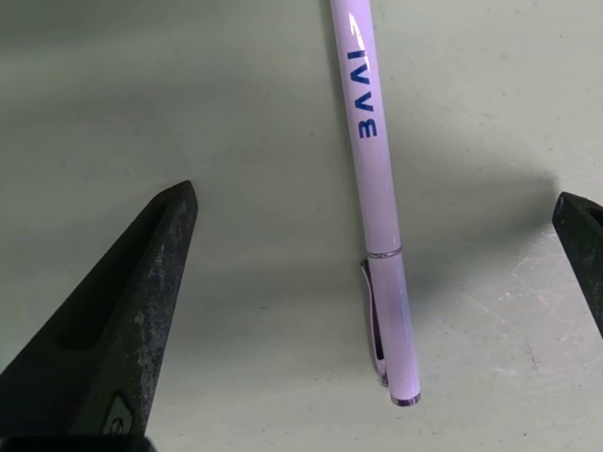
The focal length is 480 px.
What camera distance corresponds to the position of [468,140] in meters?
0.121

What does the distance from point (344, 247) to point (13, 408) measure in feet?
0.272

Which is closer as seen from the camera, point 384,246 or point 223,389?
point 384,246

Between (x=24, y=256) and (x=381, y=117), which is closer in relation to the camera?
(x=381, y=117)

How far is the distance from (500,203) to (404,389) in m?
0.058

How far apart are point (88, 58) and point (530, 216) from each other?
0.395 ft

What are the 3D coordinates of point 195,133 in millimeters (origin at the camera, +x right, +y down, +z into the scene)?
(-26, -23, 123)

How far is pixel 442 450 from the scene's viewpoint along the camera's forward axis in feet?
0.484

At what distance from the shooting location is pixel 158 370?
9.7 cm

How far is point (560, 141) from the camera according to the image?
12.1 centimetres

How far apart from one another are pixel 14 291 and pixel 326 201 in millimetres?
89

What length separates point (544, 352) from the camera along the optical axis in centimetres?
13.7

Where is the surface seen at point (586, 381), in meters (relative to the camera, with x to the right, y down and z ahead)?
(0.087, 0.047, 0.139)

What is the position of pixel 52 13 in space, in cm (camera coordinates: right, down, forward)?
(-5.9, -5.0, 11.7)

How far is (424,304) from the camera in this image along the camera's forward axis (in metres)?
0.134

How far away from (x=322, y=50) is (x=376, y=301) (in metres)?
0.066

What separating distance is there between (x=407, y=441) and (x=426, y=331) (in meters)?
0.038

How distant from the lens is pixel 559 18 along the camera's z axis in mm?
113

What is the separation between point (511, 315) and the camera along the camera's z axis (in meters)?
0.134

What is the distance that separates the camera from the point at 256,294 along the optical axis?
13.5cm
